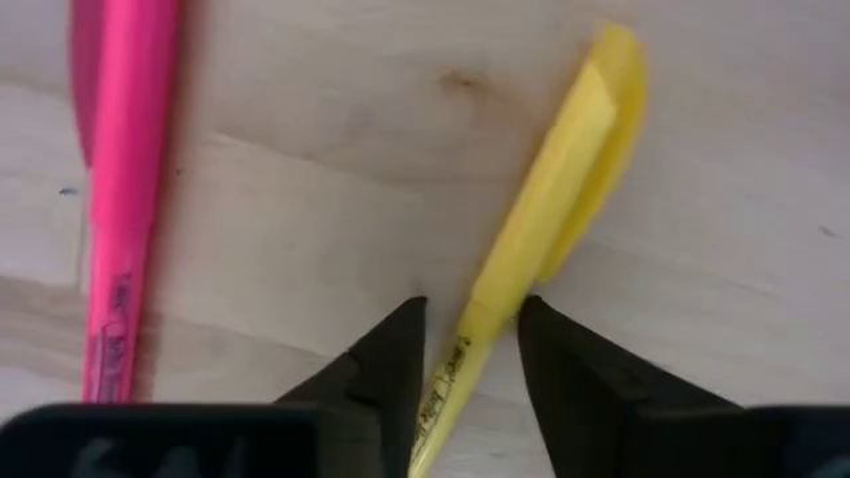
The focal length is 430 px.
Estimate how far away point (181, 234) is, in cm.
7.9
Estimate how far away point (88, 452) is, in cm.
3.5
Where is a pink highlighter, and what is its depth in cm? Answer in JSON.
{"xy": [121, 186], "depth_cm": 7.6}
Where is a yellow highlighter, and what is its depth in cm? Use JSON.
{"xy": [537, 218], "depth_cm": 8.1}
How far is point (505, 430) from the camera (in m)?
0.099
